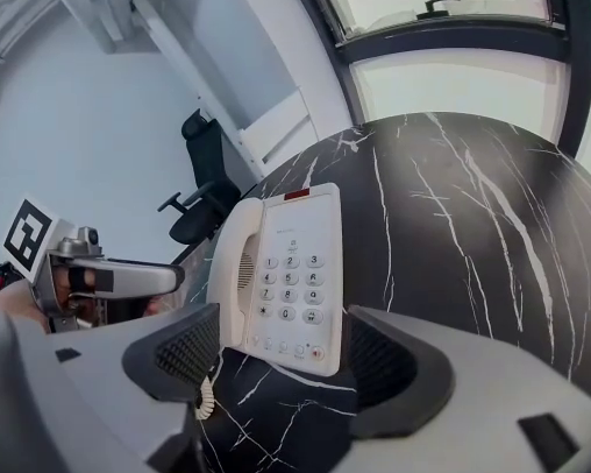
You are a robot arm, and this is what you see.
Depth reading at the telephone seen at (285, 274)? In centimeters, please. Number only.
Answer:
19.5
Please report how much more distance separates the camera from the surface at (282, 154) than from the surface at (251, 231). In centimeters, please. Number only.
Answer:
32.5
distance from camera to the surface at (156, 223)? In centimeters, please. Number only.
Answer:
134.9
